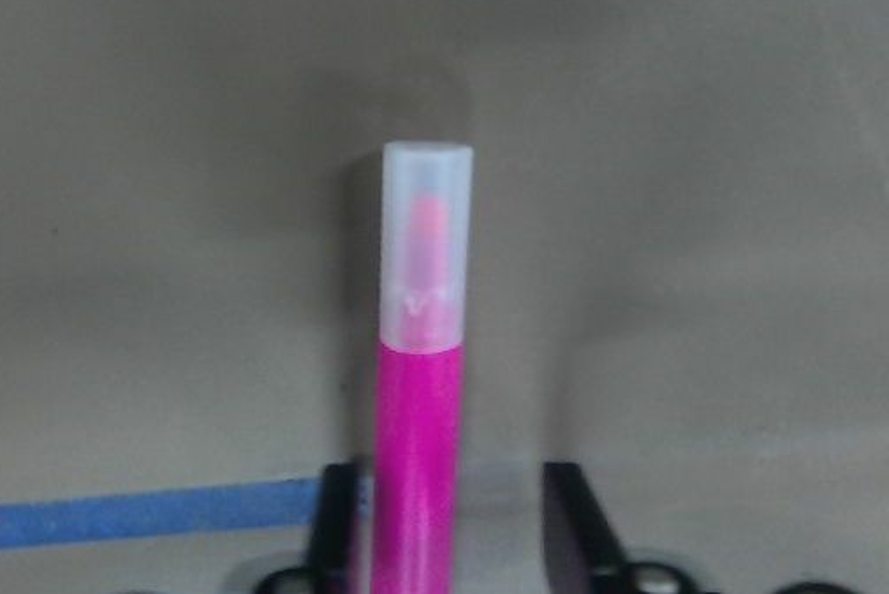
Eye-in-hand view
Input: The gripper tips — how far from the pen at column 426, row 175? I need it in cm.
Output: About 6.7 centimetres
